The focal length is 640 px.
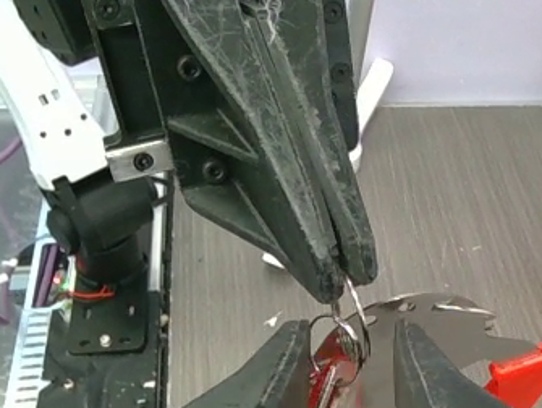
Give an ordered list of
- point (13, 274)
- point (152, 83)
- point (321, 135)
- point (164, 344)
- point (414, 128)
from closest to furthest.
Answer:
point (321, 135) → point (152, 83) → point (164, 344) → point (13, 274) → point (414, 128)

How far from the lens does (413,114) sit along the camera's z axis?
84.1cm

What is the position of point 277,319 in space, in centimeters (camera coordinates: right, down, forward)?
(0.7, 11.5, 63.0)

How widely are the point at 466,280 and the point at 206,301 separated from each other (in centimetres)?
27.4

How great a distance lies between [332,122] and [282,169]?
0.052 feet

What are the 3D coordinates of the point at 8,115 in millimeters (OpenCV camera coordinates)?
(-313, -105, 830)

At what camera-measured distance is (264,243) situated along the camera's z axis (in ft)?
0.545

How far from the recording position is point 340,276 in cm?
13.5

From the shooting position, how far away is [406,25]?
831mm

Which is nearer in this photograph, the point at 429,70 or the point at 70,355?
the point at 70,355

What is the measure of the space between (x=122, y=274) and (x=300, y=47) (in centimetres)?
51.5

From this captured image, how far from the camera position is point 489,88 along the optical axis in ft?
2.969

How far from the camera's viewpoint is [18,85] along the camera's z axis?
0.516m

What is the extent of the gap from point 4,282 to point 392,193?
0.422 m

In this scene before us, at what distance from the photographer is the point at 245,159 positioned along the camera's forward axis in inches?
6.33

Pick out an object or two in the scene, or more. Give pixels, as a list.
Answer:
- thin wire ring (345, 321)
- keys (453, 321)

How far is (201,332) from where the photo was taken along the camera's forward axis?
0.622 m
